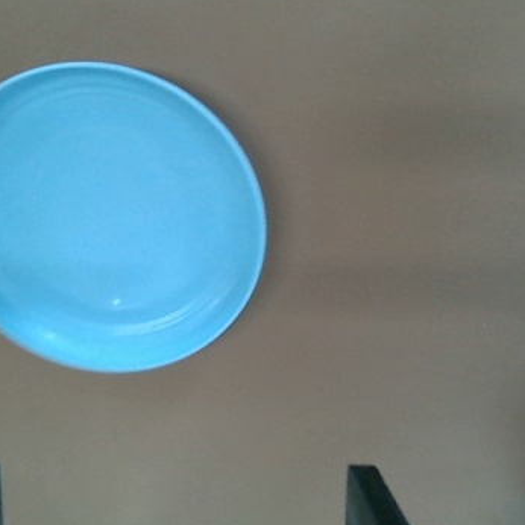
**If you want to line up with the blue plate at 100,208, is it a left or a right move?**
It's left for the blue plate at 100,208.

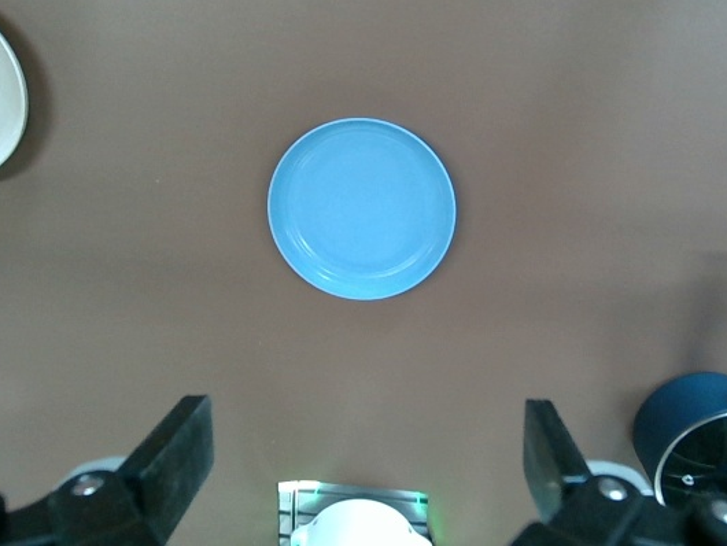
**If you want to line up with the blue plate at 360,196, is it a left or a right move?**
It's left for the blue plate at 360,196.

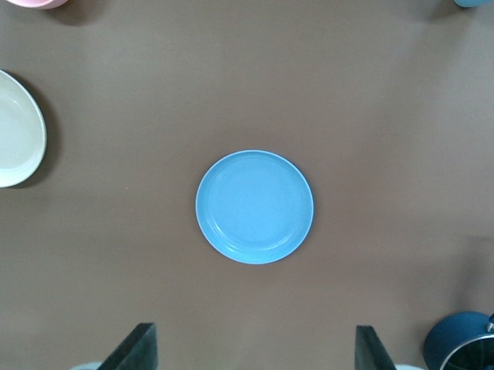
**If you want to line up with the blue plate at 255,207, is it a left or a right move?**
It's left for the blue plate at 255,207.

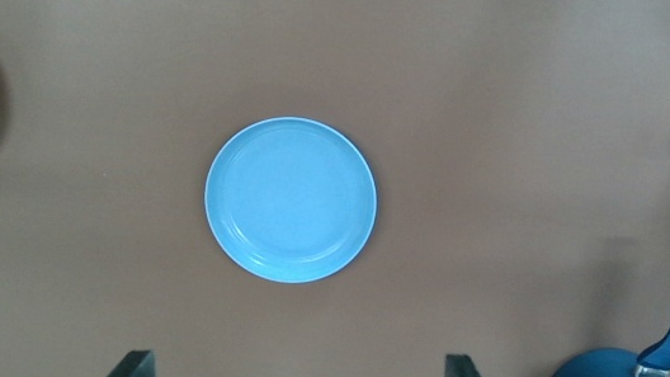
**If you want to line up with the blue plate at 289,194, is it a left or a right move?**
It's left for the blue plate at 289,194.

